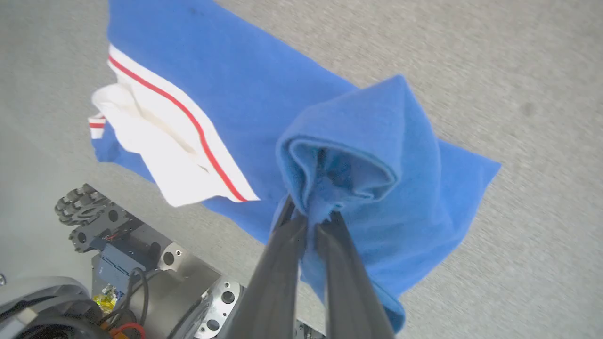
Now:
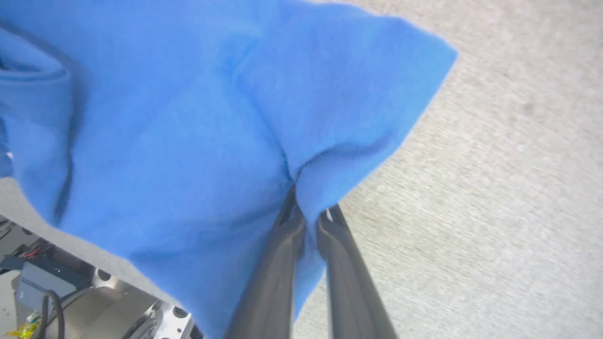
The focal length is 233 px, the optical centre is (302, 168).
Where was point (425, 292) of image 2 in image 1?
[442, 293]
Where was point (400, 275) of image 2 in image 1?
[422, 277]
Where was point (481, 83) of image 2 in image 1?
[492, 139]
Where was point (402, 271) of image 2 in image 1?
[424, 275]
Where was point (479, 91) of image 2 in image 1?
[490, 145]
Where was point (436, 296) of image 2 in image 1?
[451, 298]
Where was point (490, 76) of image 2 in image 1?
[499, 134]
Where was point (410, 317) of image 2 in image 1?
[429, 312]
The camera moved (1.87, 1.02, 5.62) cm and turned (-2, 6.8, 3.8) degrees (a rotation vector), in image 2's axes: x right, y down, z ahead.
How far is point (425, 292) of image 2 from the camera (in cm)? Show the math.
Same point in image 1: (442, 293)
Lens distortion: small
Corrected for the turn = (442, 293) rotated by (2, -6.8, -3.8) degrees = (412, 268)
Disparity in y = 268 - 292 = -24 px
Pixels from centre = 268 - 168 = 100 px
Depth = (focal length · move down - pixels from centre · move ahead) / disparity = (233 · 1.02 - 100 · 5.62) / (-24) = (237.66 - 562) / (-24) = -324.34 / (-24) = 13.5 cm
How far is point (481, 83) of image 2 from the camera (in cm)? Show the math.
Same point in image 1: (492, 139)
Lens distortion: small
Corrected for the turn = (492, 139) rotated by (2, -6.8, -3.8) degrees = (448, 123)
Disparity in y = 123 - 83 = 40 px
Pixels from centre = 123 - 168 = -45 px
Depth = (focal length · move down - pixels from centre · move ahead) / disparity = (233 · 1.02 - (-45) · 5.62) / 40 = (237.66 - (-252.9)) / 40 = 490.56 / 40 = 12.3 cm
